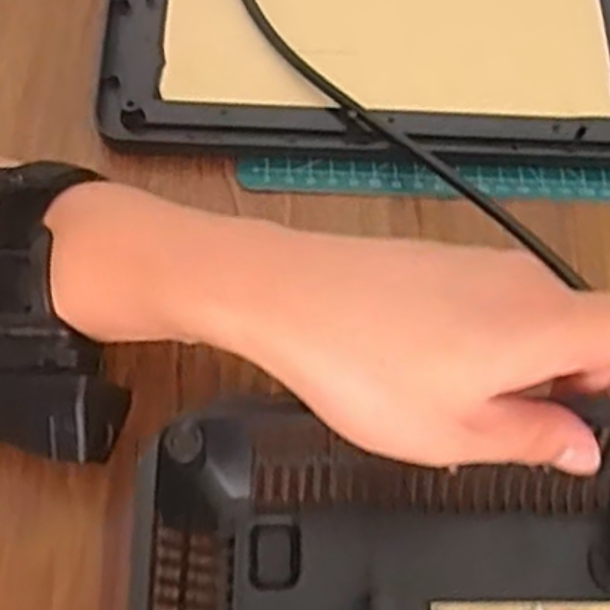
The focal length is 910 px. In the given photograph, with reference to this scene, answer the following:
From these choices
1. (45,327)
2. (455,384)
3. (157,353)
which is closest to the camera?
(455,384)

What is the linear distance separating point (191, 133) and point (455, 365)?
195 millimetres

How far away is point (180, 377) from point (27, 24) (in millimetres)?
203

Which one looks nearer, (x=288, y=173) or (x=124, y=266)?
(x=124, y=266)

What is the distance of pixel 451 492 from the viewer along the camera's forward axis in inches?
13.70

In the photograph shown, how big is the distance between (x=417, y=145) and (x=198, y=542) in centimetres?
20.1

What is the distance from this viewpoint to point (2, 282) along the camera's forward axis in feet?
1.019

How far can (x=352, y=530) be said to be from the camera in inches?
13.93

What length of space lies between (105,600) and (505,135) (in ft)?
0.869

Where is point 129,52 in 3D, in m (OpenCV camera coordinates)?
(-0.086, -0.124, 0.435)

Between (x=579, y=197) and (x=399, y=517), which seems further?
(x=579, y=197)

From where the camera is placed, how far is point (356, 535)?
0.354 metres

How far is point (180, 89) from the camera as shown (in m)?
0.426

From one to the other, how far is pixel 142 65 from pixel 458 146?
15.8cm

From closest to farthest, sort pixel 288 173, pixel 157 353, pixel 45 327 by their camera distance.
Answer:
pixel 45 327
pixel 157 353
pixel 288 173

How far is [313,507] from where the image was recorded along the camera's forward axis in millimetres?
351

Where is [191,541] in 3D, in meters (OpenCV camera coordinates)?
(-0.040, 0.083, 0.333)

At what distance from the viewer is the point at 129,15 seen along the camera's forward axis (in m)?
0.448

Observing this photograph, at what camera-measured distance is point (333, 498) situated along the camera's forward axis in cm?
34.9

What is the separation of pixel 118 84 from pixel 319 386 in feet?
0.680

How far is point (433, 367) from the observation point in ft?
0.923

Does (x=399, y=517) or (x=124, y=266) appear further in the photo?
(x=399, y=517)

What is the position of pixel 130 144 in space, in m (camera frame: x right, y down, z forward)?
(-0.080, -0.074, 0.412)
